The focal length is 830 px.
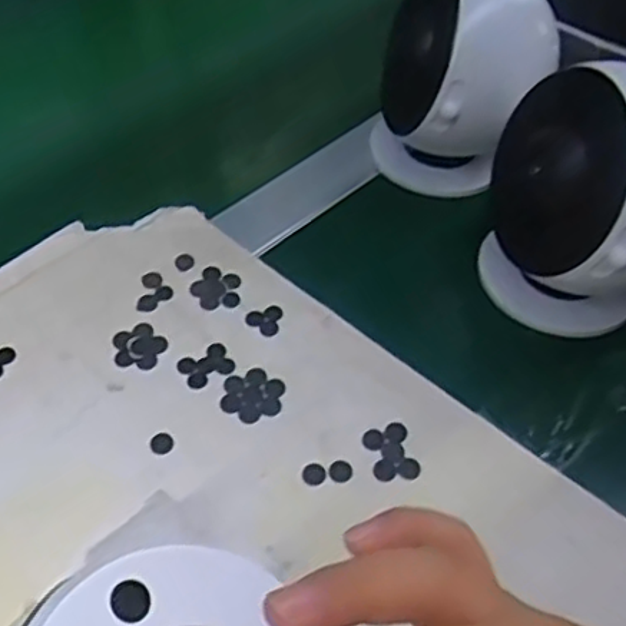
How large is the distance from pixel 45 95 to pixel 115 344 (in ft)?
2.658

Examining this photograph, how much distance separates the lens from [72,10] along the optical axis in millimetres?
1055

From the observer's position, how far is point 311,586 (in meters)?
0.188

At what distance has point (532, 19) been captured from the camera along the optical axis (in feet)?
1.409

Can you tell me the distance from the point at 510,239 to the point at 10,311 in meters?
0.254

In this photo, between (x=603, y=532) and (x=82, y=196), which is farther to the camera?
(x=82, y=196)

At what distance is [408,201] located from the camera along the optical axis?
1.623 ft

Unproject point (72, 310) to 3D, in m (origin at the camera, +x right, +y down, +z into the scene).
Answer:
(-0.122, -0.002, 0.420)

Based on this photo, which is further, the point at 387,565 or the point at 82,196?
the point at 82,196

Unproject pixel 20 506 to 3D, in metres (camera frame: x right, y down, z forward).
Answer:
(-0.123, 0.081, 0.352)

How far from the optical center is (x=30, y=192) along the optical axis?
1162mm

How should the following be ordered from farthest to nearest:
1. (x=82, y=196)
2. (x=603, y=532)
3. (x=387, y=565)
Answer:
(x=82, y=196) > (x=603, y=532) > (x=387, y=565)

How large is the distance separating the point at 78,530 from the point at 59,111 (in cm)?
88.5

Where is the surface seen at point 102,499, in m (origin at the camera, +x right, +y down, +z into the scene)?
(-0.089, 0.078, 0.353)

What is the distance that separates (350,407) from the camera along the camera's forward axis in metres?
0.390

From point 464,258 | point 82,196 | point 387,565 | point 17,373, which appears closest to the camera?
point 387,565

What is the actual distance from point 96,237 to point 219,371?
110 mm

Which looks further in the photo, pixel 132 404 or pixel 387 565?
pixel 132 404

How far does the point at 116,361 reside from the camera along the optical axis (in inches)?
15.90

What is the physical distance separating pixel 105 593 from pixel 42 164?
3.406ft

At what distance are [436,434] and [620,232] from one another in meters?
0.121

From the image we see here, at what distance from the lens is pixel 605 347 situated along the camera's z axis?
454 mm

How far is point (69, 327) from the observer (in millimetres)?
414
